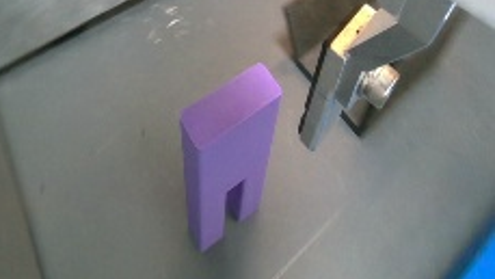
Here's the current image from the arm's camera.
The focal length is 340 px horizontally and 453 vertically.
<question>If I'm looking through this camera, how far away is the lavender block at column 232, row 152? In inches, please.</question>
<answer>7.2</answer>
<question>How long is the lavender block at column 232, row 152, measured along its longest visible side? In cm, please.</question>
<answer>10.3</answer>
